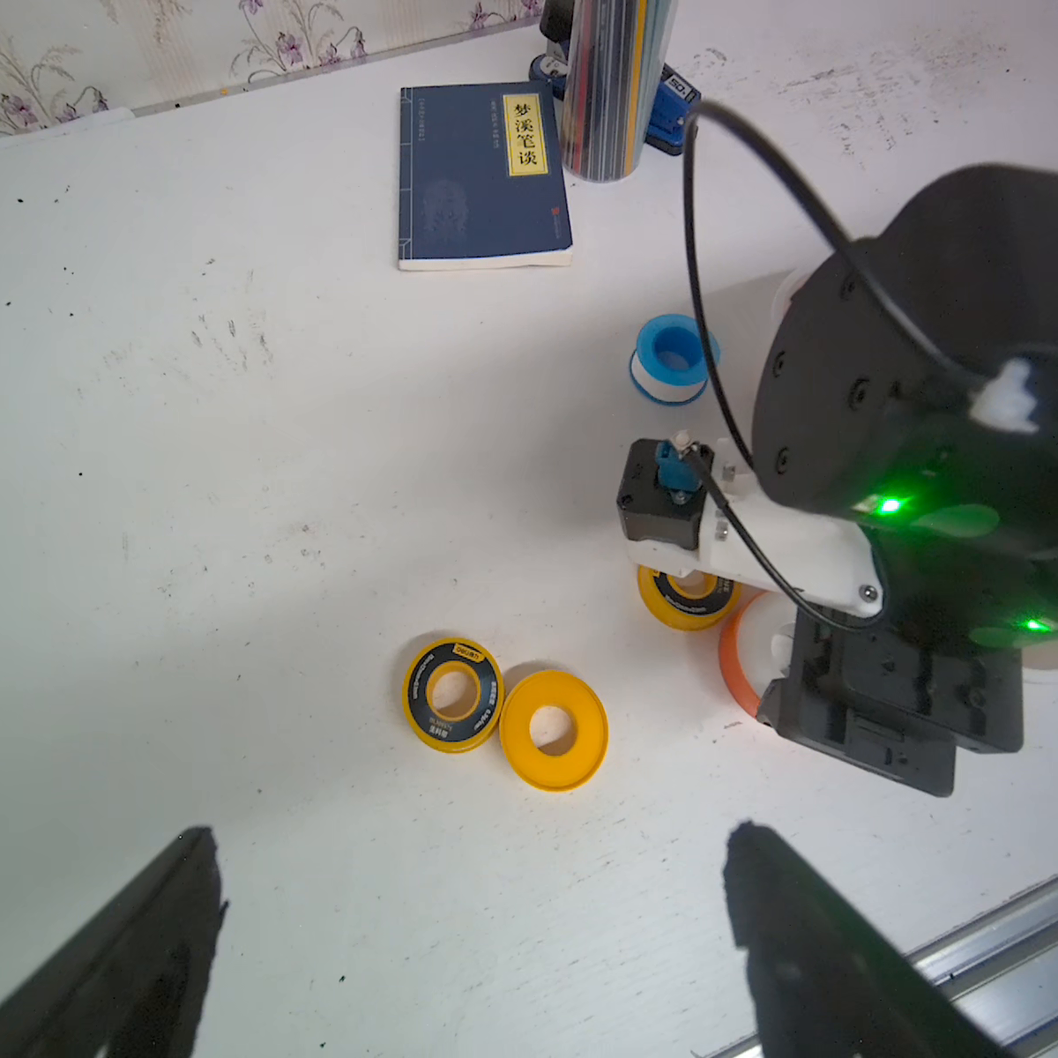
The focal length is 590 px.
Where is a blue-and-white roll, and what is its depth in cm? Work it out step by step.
Location: (670, 372)
Edges: (656, 316), (675, 405)
Size in pixels = √((675 − 656)² + (405 − 316)²) = 91 px
True size ≈ 5.8 cm
Depth = focal length × true size / size in pixels = 590 × 5.8 / 91 = 37.6 cm
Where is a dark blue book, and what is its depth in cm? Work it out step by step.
Location: (481, 192)
Edges: (400, 179), (561, 172)
Size in pixels = √((561 − 400)² + (179 − 172)²) = 161 px
True size ≈ 12.6 cm
Depth = focal length × true size / size in pixels = 590 × 12.6 / 161 = 46.2 cm
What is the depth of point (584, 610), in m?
0.35
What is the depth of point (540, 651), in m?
0.34
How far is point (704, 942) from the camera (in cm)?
28.6
